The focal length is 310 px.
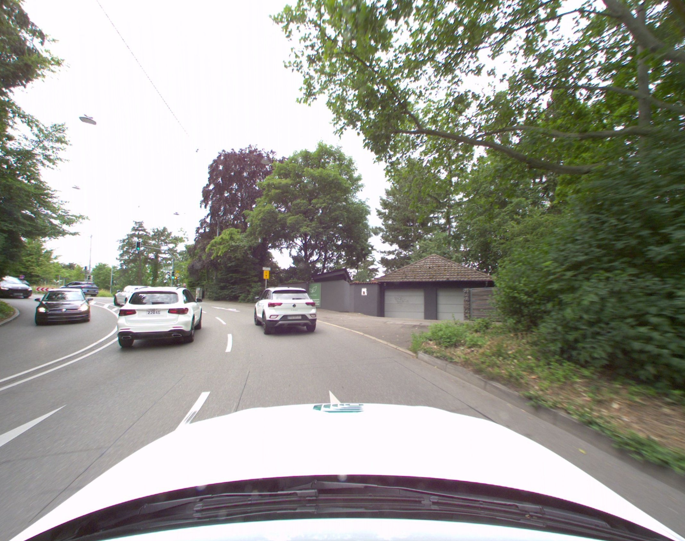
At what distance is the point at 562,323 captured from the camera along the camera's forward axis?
4.46 metres

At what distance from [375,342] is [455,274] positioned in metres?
12.5

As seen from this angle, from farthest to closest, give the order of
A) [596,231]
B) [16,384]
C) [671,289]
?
[16,384] → [596,231] → [671,289]

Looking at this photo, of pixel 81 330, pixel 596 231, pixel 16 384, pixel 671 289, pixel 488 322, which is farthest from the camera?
pixel 81 330

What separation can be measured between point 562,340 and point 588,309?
3.94 feet

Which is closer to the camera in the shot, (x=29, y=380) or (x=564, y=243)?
(x=564, y=243)

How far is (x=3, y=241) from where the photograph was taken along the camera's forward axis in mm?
12071

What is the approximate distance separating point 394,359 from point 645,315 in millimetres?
3925

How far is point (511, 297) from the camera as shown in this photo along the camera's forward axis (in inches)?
265

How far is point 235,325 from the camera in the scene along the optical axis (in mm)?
12552

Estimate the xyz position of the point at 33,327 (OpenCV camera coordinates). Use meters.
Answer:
(-12.52, 2.26, 12.12)

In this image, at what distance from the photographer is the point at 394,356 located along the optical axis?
6.65 m

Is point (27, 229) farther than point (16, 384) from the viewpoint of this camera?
Yes

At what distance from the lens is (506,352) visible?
519 centimetres

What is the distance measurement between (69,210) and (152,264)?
6256 cm

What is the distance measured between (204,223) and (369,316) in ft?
85.1

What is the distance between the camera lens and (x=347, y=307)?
2090 cm

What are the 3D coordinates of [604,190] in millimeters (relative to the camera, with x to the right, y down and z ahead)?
(3489, -1045, 4327)

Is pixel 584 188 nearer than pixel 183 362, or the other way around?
pixel 584 188

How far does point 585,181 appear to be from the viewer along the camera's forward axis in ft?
14.0

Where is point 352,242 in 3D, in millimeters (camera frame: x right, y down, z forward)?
(764, -2357, 26996)

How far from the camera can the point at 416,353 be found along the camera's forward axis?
664 cm

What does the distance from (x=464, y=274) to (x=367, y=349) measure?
516 inches
